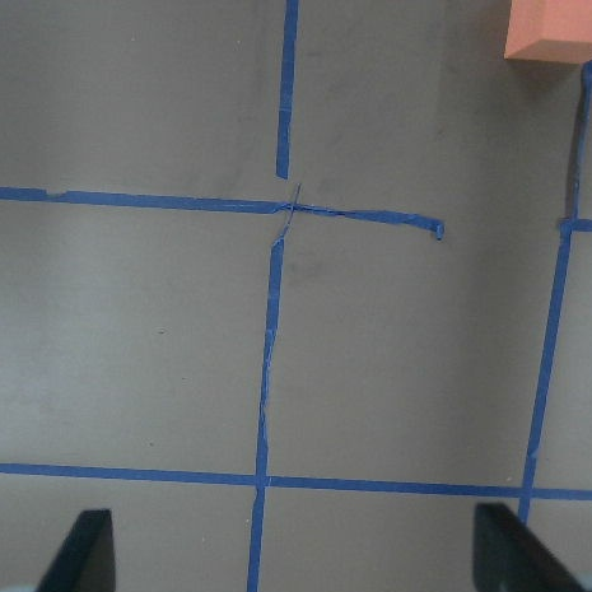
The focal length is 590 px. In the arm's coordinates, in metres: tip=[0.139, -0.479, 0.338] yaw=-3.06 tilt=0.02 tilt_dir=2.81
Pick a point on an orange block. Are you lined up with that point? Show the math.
Orange block: at (550, 31)
Where the gripper would land: (257, 332)
Offset right in the picture ≈ 0.205 m
Offset up in the picture ≈ 0.215 m
Picture right, in the arm's axes = (cos(yaw), sin(yaw)) = (cos(-3.06), sin(-3.06)) = (-0.997, -0.082)
Picture up, in the arm's axes = (-sin(yaw), cos(yaw)) = (0.082, -0.997)
Move = offset right × picture right + offset up × picture up = 0.205 × (-0.997, -0.082) + 0.215 × (0.082, -0.997) = (-0.187, -0.231) m
New position = tip + move = (0.139, -0.479) + (-0.187, -0.231) = (-0.048, -0.710) m
Length of the move = √((-0.187)² + (-0.231)²) = 0.297 m
Lined up (within 0.02 m)? 0.297 ≥ 0.02, so no
